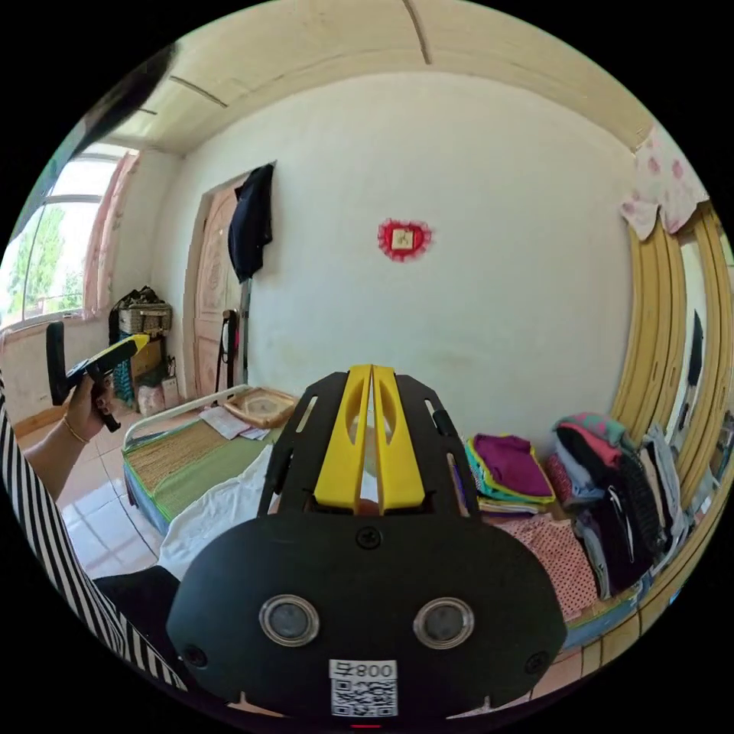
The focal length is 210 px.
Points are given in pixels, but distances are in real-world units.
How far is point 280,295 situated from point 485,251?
141.8 cm

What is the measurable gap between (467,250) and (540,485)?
129.2 cm

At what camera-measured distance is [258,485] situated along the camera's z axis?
82.2 cm

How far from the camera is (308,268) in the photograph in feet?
4.444

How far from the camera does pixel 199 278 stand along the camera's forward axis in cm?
180.2

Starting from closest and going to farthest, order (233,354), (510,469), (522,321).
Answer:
(510,469), (522,321), (233,354)

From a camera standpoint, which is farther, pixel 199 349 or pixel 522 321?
pixel 199 349

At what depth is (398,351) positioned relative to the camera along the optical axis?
1.330 meters

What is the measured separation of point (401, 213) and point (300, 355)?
1190mm

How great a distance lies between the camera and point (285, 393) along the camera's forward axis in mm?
1633

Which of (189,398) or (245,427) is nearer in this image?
(245,427)

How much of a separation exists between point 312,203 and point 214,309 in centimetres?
136.4

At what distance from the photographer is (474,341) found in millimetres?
1183

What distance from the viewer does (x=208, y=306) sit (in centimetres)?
178.1

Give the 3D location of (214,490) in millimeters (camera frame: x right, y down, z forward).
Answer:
(-683, 512, 707)

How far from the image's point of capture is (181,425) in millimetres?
1031

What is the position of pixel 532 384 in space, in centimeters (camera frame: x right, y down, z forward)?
(103.3, 7.2, 112.9)

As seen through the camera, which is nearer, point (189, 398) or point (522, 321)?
point (522, 321)

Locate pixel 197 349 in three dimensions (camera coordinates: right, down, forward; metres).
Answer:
(-2.016, -0.277, 2.015)

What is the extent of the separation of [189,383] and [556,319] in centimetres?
360.2

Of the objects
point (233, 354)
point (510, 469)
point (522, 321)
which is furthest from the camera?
point (233, 354)

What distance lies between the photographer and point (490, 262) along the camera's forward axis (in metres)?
1.043

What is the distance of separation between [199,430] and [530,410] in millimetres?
2123
